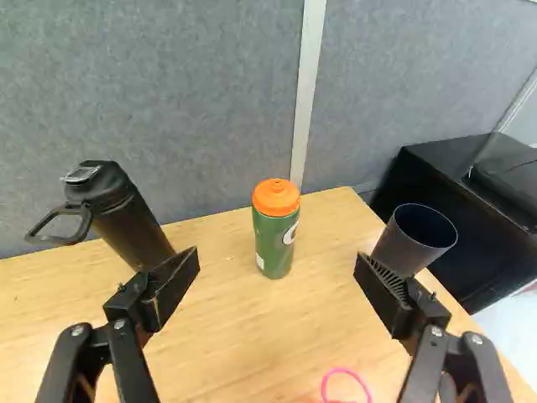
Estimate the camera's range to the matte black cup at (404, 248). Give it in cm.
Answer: 29.9 cm
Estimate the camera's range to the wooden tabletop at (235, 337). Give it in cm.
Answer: 33.5 cm
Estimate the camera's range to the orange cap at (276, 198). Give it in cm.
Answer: 27.7 cm
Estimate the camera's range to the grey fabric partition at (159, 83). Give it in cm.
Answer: 33.7 cm
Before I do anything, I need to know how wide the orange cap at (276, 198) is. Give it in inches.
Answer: 2.7 in
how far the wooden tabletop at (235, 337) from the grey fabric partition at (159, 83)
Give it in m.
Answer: 0.450 m
